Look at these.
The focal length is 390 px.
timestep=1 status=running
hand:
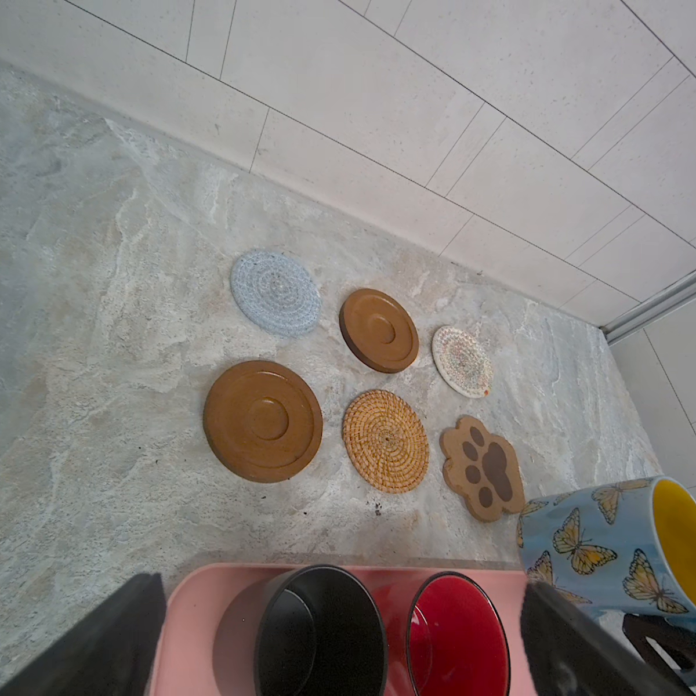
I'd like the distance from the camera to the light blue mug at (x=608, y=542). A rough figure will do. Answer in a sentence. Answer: The camera is separated from the light blue mug at (x=608, y=542) by 0.28 m.
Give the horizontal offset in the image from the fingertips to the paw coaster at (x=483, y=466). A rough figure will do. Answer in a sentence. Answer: Lining my fingers up with the paw coaster at (x=483, y=466) takes a sideways move of 0.17 m to the right.
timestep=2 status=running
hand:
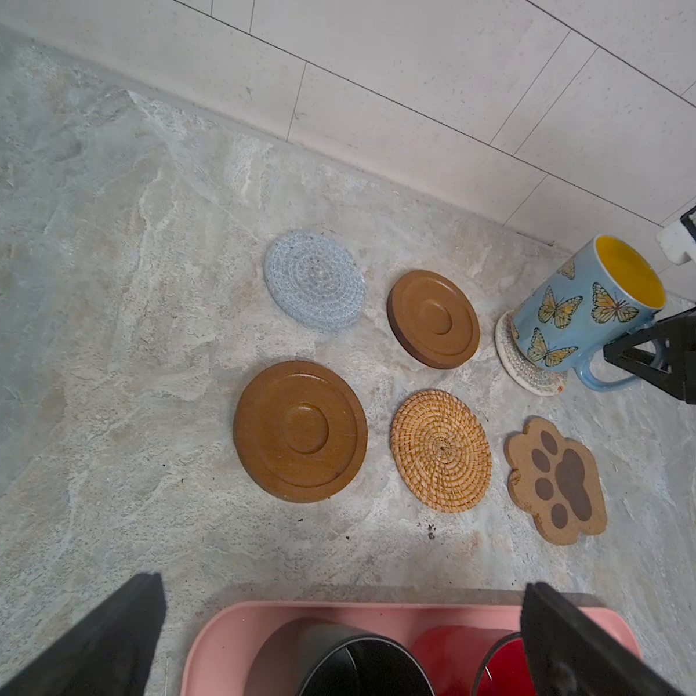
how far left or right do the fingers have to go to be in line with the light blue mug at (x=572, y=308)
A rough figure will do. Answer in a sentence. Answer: Laterally, the light blue mug at (x=572, y=308) lies away from the gripper tips by 0.22 m to the right.
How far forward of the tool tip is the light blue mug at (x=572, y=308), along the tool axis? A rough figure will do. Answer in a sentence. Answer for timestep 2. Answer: The approach-axis offset between the TCP and the light blue mug at (x=572, y=308) is 0.30 m.
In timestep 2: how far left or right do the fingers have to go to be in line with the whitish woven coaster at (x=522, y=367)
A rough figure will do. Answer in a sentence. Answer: Relative to the jaws, the side-to-side position of the whitish woven coaster at (x=522, y=367) is 0.21 m to the right.
